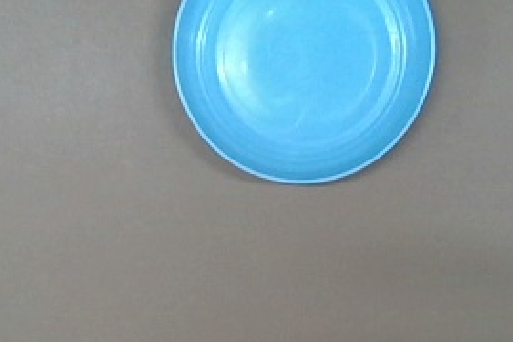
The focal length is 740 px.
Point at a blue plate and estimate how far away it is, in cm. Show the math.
Pixel: (304, 27)
Opposite edges: (174, 48), (433, 48)
Span in the image = 433 − 174 = 259 px
Physical span ≈ 19.8 cm
Distance from the camera = focal length × physical span / span in the image = 740 × 19.8 / 259 = 56.6 cm
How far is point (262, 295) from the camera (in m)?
0.620
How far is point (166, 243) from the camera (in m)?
0.616
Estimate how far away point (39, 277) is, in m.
0.625
